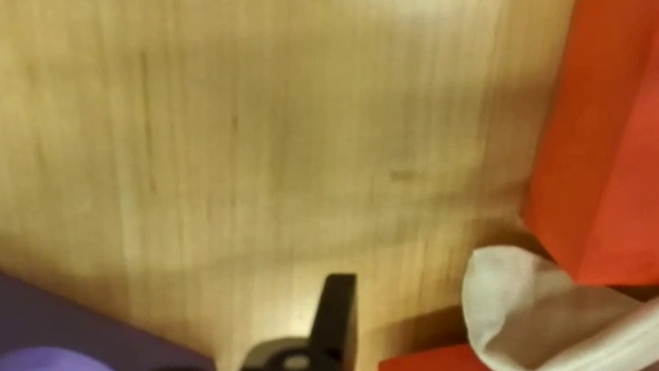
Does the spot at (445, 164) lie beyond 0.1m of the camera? yes
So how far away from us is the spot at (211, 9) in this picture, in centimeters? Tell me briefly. The spot at (211, 9) sits 15.7cm from the camera.
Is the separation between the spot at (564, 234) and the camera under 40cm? yes
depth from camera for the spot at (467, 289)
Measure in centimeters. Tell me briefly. Along the camera's viewing axis, the spot at (467, 289) is 17.7cm out.
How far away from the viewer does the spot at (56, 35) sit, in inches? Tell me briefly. From the viewpoint of this photo, the spot at (56, 35) is 6.1in away.
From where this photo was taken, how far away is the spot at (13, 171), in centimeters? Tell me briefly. From the viewpoint of this photo, the spot at (13, 171) is 16.8cm away.
